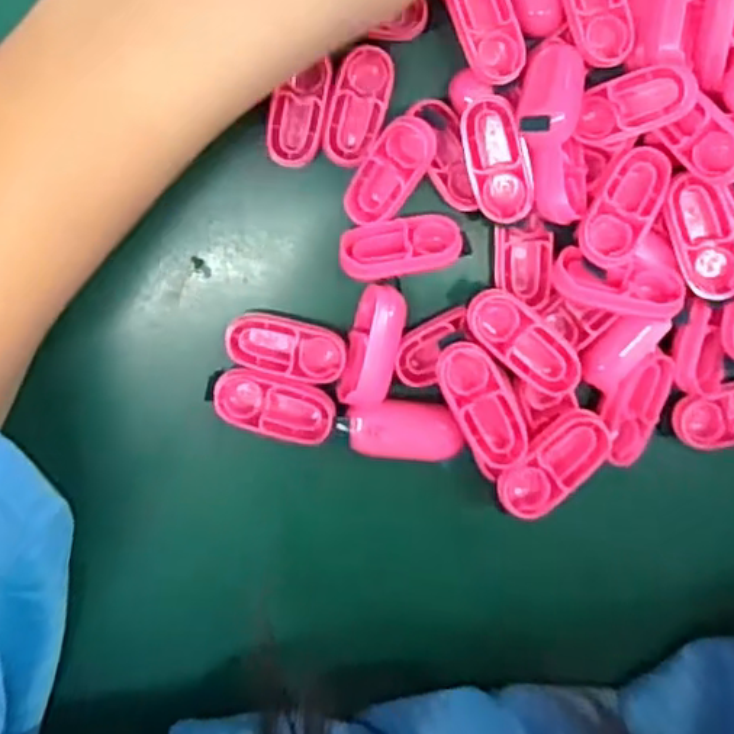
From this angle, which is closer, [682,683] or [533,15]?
[533,15]

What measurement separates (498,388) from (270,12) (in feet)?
0.383

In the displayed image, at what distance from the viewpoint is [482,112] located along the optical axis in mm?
215

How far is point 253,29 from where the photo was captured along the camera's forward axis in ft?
0.538

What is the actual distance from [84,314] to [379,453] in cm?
11.1

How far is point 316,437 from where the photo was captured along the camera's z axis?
0.243 meters

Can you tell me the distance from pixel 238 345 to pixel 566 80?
115mm

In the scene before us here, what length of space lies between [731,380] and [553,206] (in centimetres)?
7.6

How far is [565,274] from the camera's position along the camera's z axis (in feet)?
0.737

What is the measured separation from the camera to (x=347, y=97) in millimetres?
225

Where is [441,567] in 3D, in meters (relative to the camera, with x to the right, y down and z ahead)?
(0.024, 0.061, 0.298)

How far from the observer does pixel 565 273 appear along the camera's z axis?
22.4 cm

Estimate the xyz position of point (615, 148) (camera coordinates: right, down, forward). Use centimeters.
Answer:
(6.9, -6.2, 22.5)

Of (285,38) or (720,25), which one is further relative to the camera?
(720,25)

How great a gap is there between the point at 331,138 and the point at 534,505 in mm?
114

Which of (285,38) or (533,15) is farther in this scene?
(533,15)

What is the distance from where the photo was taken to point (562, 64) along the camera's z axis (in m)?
0.213

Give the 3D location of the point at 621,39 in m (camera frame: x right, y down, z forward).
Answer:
(0.070, -0.090, 0.214)

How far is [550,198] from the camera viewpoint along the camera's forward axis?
0.717ft

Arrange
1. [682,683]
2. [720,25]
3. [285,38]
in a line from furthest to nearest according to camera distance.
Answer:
[682,683], [720,25], [285,38]

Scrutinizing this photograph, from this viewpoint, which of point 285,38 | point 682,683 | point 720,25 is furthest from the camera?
point 682,683

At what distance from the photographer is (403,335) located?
0.240 metres
